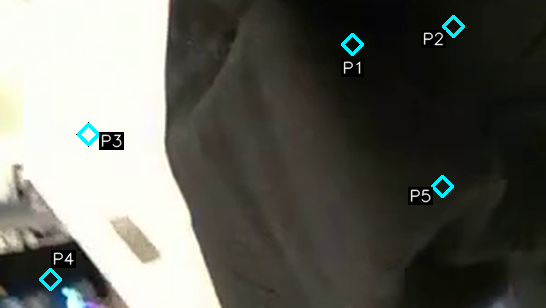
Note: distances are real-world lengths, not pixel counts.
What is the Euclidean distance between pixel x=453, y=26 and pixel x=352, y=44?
Approx. 2.6 cm
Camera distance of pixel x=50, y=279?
Approx. 326.2 cm
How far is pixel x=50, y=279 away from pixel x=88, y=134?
Approx. 283.8 cm
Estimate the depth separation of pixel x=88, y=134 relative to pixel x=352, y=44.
Approx. 55.6 cm
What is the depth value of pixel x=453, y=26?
Approx. 10.5 cm
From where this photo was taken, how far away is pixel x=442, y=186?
Approx. 9.4 cm
